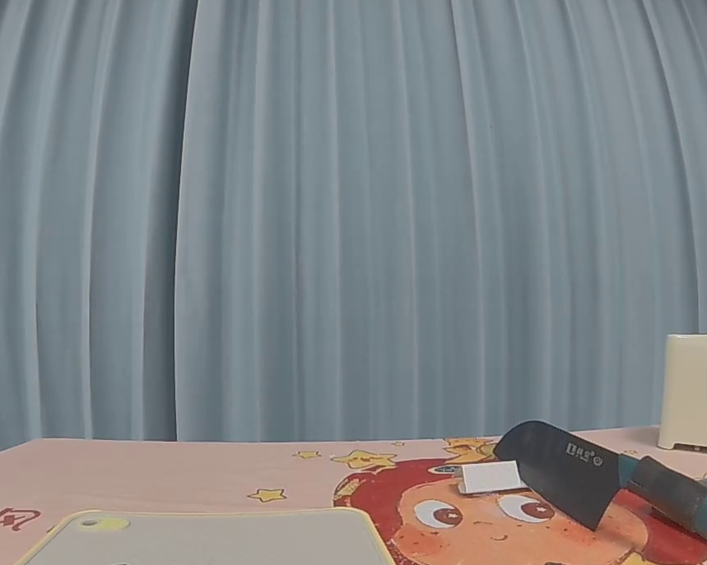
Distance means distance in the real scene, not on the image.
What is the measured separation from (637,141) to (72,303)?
182.6 centimetres

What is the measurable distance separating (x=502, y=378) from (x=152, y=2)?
1608 mm

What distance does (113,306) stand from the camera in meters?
1.075

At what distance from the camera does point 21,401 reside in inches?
41.13

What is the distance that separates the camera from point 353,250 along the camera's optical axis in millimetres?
1161

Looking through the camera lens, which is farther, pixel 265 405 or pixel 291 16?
pixel 291 16

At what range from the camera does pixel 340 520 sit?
31.1 cm

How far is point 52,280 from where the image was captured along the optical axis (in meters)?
1.088

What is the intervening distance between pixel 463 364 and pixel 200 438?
2.405ft

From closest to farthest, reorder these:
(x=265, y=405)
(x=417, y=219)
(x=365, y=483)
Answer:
1. (x=365, y=483)
2. (x=265, y=405)
3. (x=417, y=219)

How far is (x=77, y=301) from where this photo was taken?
1.080 m

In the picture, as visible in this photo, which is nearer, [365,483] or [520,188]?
[365,483]

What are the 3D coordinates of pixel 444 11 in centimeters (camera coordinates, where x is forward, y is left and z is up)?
(130.5, -30.1, 89.3)

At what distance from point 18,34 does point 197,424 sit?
150.2 cm

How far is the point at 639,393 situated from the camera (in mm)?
1169

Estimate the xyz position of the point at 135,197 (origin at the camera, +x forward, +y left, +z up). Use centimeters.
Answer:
(111.9, 59.9, 25.3)

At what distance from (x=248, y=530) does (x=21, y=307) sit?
1213mm

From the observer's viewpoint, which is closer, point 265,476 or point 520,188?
point 265,476

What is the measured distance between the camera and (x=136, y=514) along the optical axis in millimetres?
302

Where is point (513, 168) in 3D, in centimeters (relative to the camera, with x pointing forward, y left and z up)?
(124.6, -47.2, 34.7)

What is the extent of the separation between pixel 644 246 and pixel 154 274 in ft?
4.797

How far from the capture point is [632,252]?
1.237m

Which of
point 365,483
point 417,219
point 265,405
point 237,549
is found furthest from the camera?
point 417,219
